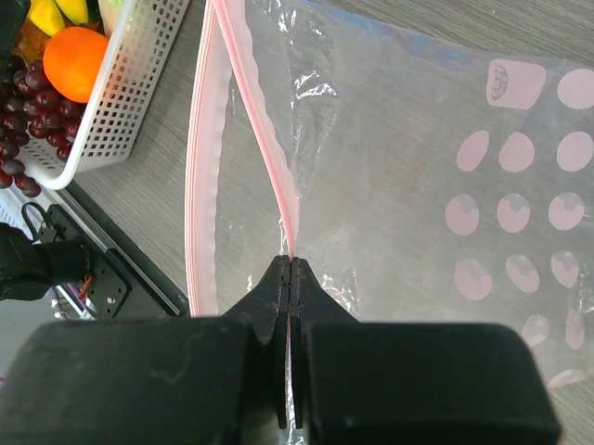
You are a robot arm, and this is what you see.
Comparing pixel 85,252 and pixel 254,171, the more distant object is pixel 85,252.
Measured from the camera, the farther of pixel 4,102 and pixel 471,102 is pixel 4,102.
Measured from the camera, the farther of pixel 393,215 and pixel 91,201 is pixel 91,201.
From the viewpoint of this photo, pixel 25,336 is 608 mm away.
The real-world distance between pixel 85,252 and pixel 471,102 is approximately 522 mm.
